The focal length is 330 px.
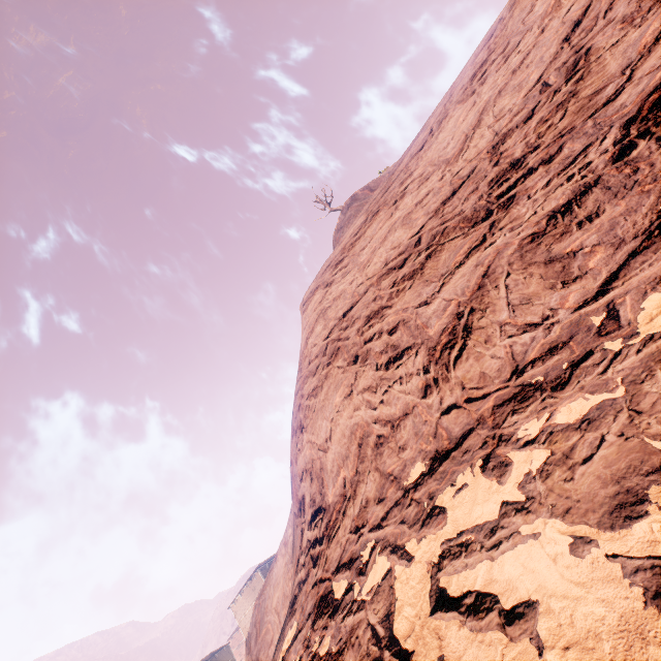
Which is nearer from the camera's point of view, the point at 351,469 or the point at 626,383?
the point at 626,383

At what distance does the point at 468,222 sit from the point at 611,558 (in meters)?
4.77

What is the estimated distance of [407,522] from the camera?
303 centimetres

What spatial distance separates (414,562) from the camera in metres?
2.51

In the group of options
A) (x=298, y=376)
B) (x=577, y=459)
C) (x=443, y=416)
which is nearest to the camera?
(x=577, y=459)

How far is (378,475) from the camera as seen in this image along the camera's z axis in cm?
418

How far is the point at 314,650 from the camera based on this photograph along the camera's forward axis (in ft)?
10.5

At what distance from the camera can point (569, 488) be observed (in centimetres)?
173

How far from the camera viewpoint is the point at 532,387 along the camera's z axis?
2.63 metres

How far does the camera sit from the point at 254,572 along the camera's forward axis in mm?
39875

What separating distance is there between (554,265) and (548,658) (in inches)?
117

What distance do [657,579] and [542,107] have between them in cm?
626

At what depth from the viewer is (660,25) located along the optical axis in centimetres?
367

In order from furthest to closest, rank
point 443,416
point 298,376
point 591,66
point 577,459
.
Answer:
point 298,376, point 591,66, point 443,416, point 577,459

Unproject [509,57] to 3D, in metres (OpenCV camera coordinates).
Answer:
(3.84, -5.85, 7.08)

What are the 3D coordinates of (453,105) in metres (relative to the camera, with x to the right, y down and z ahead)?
(3.31, -6.02, 8.85)

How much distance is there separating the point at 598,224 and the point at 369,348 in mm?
3440

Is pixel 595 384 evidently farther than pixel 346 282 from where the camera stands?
No

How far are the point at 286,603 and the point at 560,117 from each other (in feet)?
68.6

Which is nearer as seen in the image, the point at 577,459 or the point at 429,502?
the point at 577,459

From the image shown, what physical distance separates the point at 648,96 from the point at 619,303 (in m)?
2.46

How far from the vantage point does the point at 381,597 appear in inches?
105

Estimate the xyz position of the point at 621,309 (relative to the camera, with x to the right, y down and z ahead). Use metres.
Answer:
(2.04, -0.15, 2.32)
